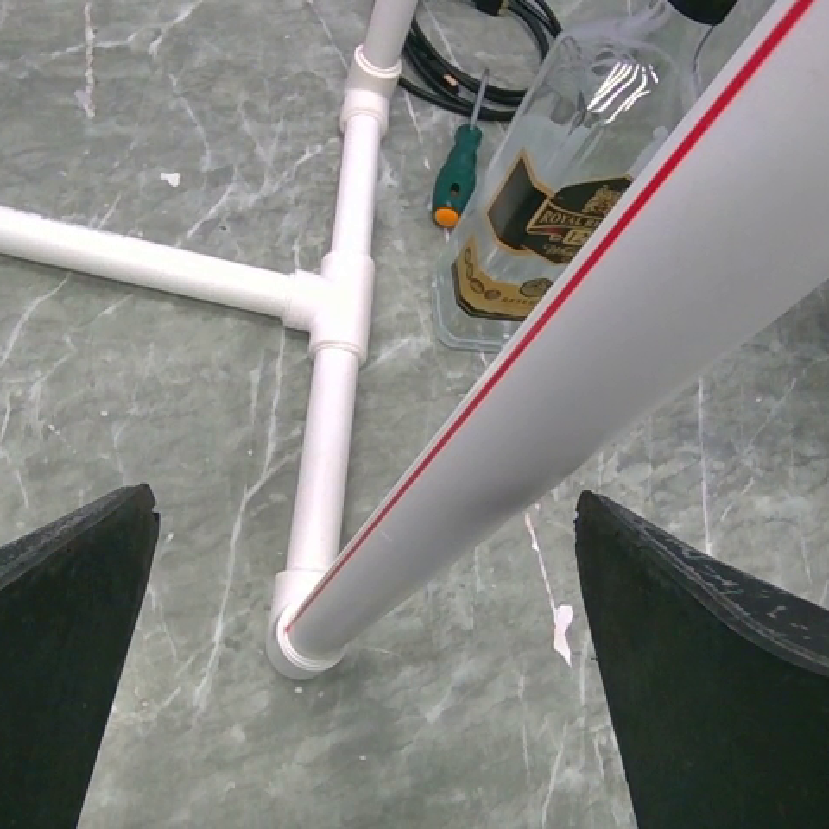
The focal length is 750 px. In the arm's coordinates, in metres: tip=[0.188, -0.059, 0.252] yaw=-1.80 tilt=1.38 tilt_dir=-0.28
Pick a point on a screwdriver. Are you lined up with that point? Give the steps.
Screwdriver: at (453, 173)
Where the gripper would land if lowered vertically: (229, 681)
Offset right in the image ≈ 0.109 m
Offset up in the image ≈ 0.334 m
Image right, in the arm's axes = (cos(yaw), sin(yaw)) = (cos(-1.80), sin(-1.80)) = (-0.227, -0.974)
Image up, in the arm's axes = (-sin(yaw), cos(yaw)) = (0.974, -0.227)
Move = offset right × image right + offset up × image up = 0.109 × (-0.227, -0.974) + 0.334 × (0.974, -0.227) = (0.301, -0.182) m
New position = tip + move = (0.188, -0.059) + (0.301, -0.182) = (0.489, -0.241) m
Distance to move = √(0.301² + (-0.182)²) = 0.352 m
Lined up (within 0.02 m)? 0.352 ≥ 0.02, so no
